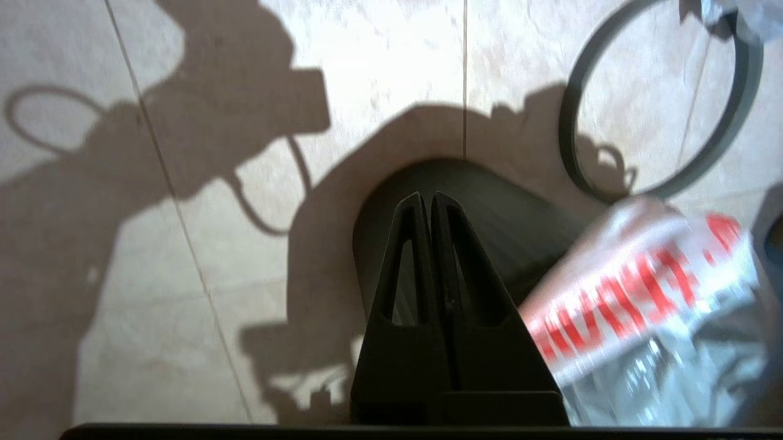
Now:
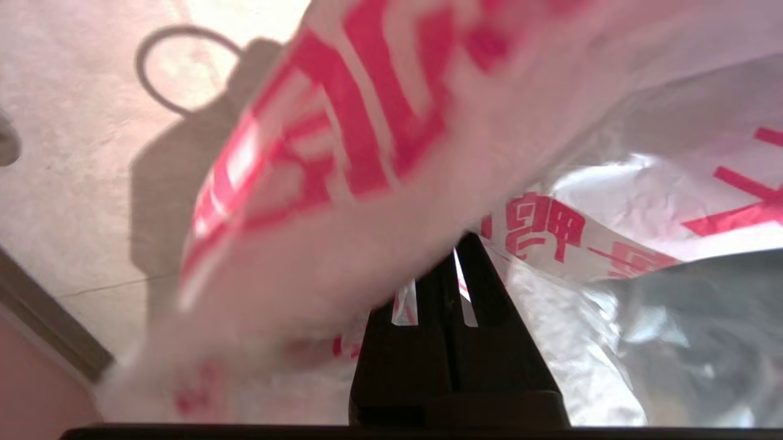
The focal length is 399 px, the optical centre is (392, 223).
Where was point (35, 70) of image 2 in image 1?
out of view
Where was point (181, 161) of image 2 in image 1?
[102, 208]
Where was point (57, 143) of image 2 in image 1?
out of view
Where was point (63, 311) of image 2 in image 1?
out of view
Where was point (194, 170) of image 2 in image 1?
[114, 217]
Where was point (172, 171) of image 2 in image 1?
[89, 217]
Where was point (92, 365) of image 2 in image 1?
out of view
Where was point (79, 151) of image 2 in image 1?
out of view
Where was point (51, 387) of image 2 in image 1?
out of view
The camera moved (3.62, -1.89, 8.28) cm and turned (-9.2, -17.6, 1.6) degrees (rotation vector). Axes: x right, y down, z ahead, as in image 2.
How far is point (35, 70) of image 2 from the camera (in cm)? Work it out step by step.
Match in image 1: out of view, so can't triangulate
Depth ≈ 31.3 cm
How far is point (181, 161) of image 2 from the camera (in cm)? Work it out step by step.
Match in image 1: (102, 208)
Lens distortion: small
Corrected for the turn = (102, 208) rotated by (9.2, 17.6, -1.6) degrees = (255, 155)
Parallax in x = 255 − 181 = 74 px
Pixels from centre = 255 − 392 = -137 px
Depth = (focal length × move right − pixels from centre × move ahead) ÷ parallax = (399 × 3.62 − (-137) × 8.28) ÷ 74 = (1444.38 − (-1134.36)) ÷ 74 = 2578.74 ÷ 74 = 34.8 cm
